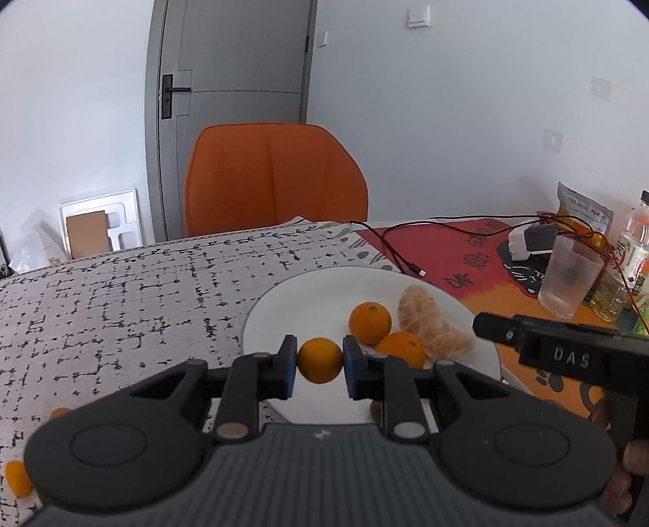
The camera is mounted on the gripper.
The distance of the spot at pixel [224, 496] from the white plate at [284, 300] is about 23 centimetres.
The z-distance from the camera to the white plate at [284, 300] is 26 centimetres.
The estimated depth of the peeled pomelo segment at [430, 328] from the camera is 24 centimetres.
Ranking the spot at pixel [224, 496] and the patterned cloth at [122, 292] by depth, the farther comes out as the patterned cloth at [122, 292].
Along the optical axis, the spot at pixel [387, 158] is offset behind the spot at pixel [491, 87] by 46 centimetres.
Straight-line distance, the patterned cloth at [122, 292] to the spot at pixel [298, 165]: 56 centimetres.
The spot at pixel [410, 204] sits 103 centimetres from the camera.
